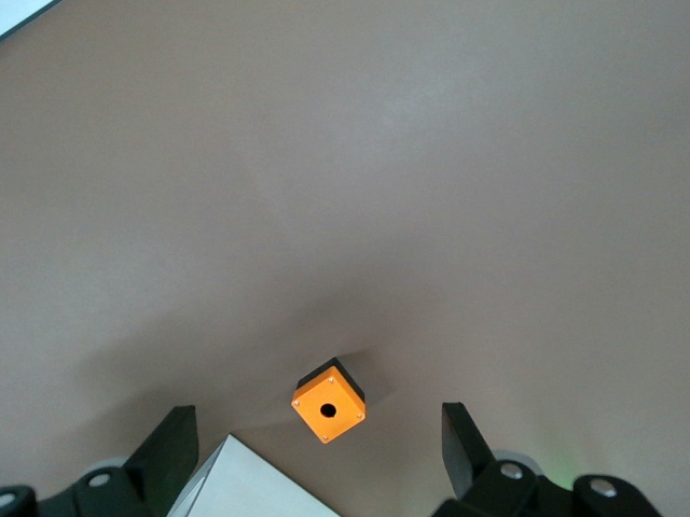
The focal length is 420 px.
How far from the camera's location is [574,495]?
0.100 m

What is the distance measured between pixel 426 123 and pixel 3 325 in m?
0.694

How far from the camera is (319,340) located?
613 mm

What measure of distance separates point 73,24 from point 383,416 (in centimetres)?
69.3

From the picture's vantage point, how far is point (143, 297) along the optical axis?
613 mm

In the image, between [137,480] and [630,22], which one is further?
[630,22]

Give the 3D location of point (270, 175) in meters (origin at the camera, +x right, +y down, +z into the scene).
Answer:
(-0.106, -0.116, 0.570)

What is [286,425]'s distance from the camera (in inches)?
25.25

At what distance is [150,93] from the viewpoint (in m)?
0.556

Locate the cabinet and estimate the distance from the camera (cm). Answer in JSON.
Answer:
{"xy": [253, 486], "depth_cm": 58.3}

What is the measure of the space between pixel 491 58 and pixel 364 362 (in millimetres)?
447

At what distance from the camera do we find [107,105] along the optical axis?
56.2 centimetres

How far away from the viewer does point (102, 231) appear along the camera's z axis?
0.596m

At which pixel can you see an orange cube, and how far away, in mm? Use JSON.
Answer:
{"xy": [329, 404], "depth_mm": 575}

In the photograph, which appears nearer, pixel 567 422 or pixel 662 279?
pixel 662 279

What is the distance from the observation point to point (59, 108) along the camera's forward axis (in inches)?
22.28

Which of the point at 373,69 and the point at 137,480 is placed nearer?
the point at 137,480

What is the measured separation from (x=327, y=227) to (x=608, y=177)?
1.254ft

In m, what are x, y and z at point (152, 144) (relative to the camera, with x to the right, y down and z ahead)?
(-0.268, -0.159, 0.570)
